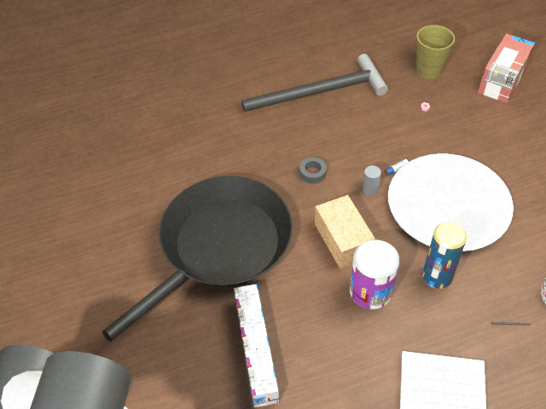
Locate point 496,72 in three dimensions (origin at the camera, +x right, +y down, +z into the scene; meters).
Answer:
(0.462, -0.273, 1.448)

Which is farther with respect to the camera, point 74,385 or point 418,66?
point 418,66

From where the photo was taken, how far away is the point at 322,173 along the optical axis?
4.461 feet

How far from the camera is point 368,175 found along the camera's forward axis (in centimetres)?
130.7

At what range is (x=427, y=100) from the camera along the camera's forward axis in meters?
1.499

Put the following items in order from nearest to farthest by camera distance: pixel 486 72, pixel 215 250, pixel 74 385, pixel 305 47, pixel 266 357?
1. pixel 74 385
2. pixel 266 357
3. pixel 215 250
4. pixel 486 72
5. pixel 305 47

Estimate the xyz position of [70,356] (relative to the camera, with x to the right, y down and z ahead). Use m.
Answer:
(-0.198, 0.149, 0.683)

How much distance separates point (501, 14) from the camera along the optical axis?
1.670 m

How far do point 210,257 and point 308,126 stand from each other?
14.80 inches

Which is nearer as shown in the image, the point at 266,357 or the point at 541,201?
the point at 266,357

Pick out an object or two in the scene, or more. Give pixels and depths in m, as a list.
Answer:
- can [444,255]: 1.133 m

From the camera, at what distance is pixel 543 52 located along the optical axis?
158.4 centimetres

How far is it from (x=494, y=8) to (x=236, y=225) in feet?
2.872

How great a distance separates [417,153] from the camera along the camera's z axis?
1.409 meters

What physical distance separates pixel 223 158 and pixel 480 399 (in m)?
0.665

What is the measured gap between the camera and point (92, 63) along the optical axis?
159.9 cm

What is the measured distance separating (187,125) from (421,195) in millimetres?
505

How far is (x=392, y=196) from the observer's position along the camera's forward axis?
1.326 metres
